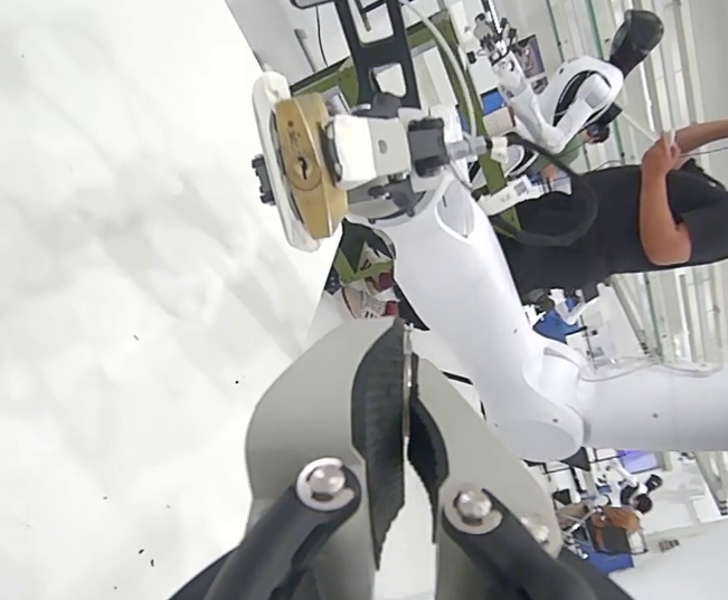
depth of the surface at (208,534) -> Somewhere near 32.7 cm.
the depth at the surface at (403,445)? -> That's 12.0 cm.
Depth of the surface at (624,55) from the viewer? -> 235.8 cm, roughly.
So how far away from us is the surface at (98,450) in this picture? -> I'd say 28.3 cm.
i need the depth for the surface at (384,327) -> The surface at (384,327) sits about 12.6 cm away.
the surface at (450,432) further than 7 cm from cam -> Yep.
How far from the camera would you say the surface at (280,115) is? -> Around 18.1 cm.
How far from the surface at (624,55) is the surface at (208,534)? -> About 268.0 cm apart.
